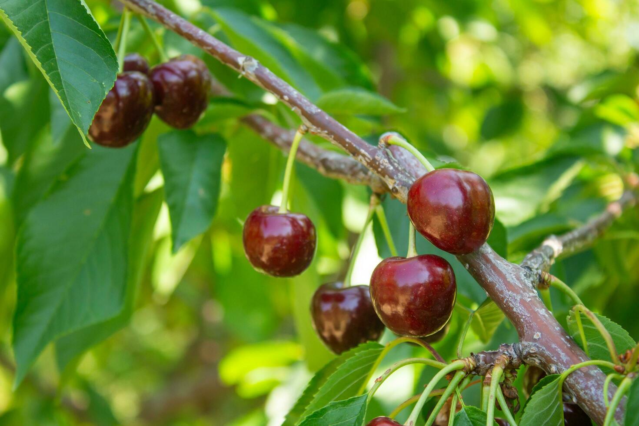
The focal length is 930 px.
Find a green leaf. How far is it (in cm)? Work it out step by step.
Pixel: (73, 252)
Edge pixels: (17, 382), (115, 151)
Size in the image = sqrt((115 - 17)^2 + (382 - 151)^2) = 251 px
Actual size ≈ 9.5 cm
Depth = focal length * actual size / size in the image = 930 * 9.5 / 251 = 35.2 cm
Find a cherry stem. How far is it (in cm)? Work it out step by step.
Pixel: (360, 240)
Edge pixels: (344, 287), (376, 194)
Size in the image = sqrt((376 - 344)^2 + (287 - 194)^2) = 98 px
Actual size ≈ 3.3 cm
Depth = focal length * actual size / size in the image = 930 * 3.3 / 98 = 31.3 cm
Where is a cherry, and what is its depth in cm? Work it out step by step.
Pixel: (452, 209)
Edge pixels: (415, 181), (487, 237)
Size in the image = sqrt((487 - 415)^2 + (237 - 181)^2) = 91 px
Actual size ≈ 2.5 cm
Depth = focal length * actual size / size in the image = 930 * 2.5 / 91 = 25.5 cm
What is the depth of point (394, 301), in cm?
25.3
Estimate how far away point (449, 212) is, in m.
0.24
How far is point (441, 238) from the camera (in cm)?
24.7
